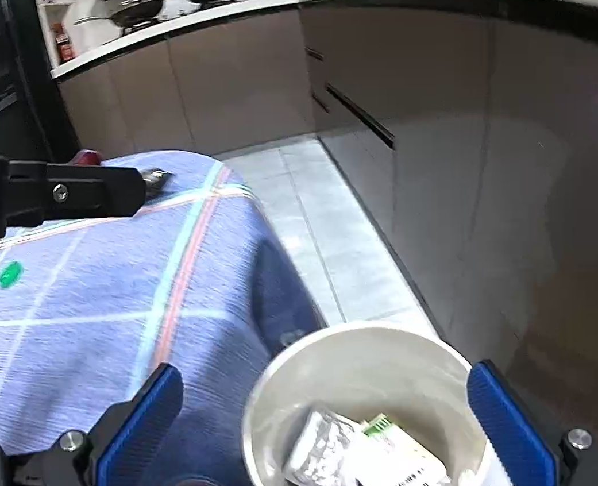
(1) Depth estimate for the tiled floor seen at [326, 239], please. A rough figure will do.
Solution: 117 cm
(2) Is the gap between the camera and the carton seen at [401, 463] smaller than 10 cm?
Solution: no
(3) Which sits further from the lens, the spot at pixel [38, 148] or the bin seen at [326, 371]?
Solution: the spot at pixel [38, 148]
(4) Is the spot at pixel [566, 92] nearer than 60 cm to the camera or not?
Solution: yes
(5) What is the depth value of the silver packet seen at [326, 446]? A rough figure will do.
Solution: 33 cm
(6) Estimate depth: the spot at pixel [76, 439]. A rough figure will do.
Solution: 6 cm
(7) Need the farther of the spot at pixel [296, 157] and the spot at pixel [76, 380] from the camera.
Solution: the spot at pixel [296, 157]
